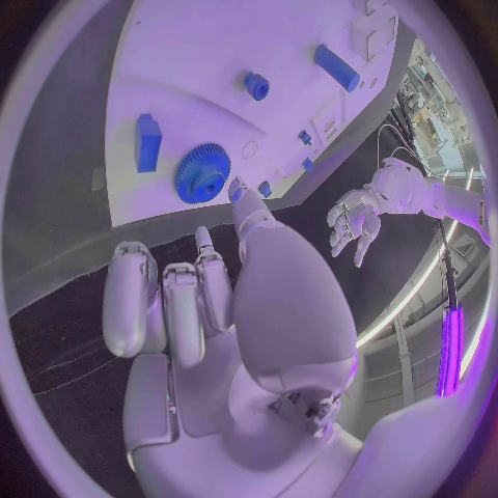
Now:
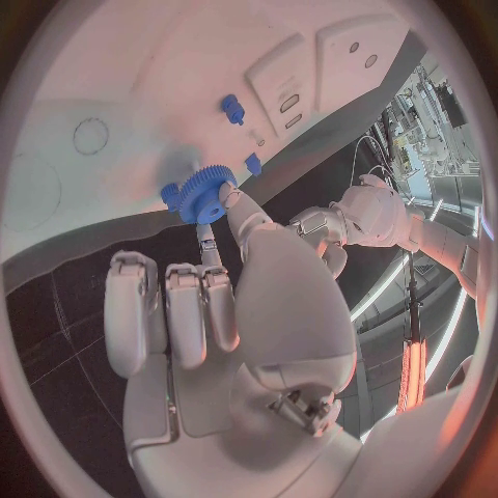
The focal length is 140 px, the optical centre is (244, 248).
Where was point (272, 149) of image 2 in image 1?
[319, 153]
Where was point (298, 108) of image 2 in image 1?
[334, 126]
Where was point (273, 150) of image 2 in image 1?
[318, 153]
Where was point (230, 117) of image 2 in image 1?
[304, 142]
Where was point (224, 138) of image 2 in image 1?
[296, 151]
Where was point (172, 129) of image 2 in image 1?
[278, 148]
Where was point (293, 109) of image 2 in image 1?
[331, 128]
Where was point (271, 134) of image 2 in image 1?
[319, 145]
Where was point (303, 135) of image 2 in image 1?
[337, 138]
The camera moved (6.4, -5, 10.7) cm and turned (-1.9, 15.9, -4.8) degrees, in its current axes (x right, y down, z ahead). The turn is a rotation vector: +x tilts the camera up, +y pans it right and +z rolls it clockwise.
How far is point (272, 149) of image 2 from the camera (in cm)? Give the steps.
Same point in image 1: (319, 153)
Lens distortion: too large to triangulate
Estimated depth ~ 21.8 cm
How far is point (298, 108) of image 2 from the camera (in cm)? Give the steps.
Same point in image 1: (334, 126)
Lens distortion: too large to triangulate
Estimated depth ~ 12.6 cm
